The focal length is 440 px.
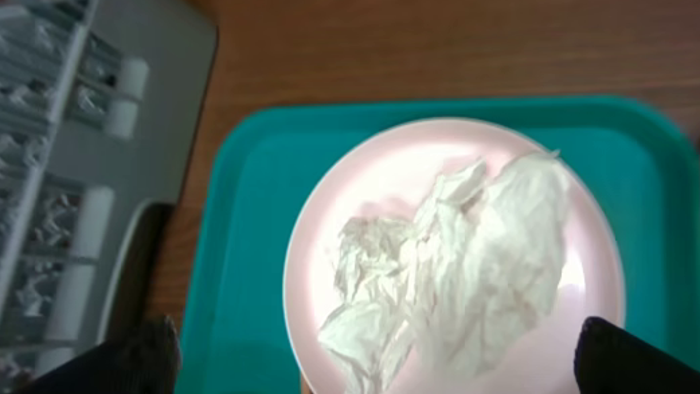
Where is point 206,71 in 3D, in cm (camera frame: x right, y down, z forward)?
(-12.7, -11.1, 38.8)

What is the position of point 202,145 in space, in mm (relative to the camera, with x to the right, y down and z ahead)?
(-122, -43, 368)

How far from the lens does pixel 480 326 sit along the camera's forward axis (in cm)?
23.9

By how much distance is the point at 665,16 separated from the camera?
0.791 ft

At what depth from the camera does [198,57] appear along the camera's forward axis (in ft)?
1.255

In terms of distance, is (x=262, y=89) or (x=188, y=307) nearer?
(x=188, y=307)

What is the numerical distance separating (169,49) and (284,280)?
0.715 feet

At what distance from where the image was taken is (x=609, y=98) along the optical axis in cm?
22.8

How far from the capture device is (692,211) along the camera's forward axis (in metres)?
0.205

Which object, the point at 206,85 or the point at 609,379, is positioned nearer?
the point at 609,379

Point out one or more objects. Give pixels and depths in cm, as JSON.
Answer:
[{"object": "large plate", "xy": [354, 182], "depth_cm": 27.8}]

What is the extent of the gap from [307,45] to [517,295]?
0.242 meters

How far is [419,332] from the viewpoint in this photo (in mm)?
253

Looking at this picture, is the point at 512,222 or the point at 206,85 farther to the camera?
the point at 206,85

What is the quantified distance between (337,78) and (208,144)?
0.122 m

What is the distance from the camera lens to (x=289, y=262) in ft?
0.924

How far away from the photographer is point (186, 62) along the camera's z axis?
0.373 m

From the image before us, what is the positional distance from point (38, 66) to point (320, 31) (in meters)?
0.273
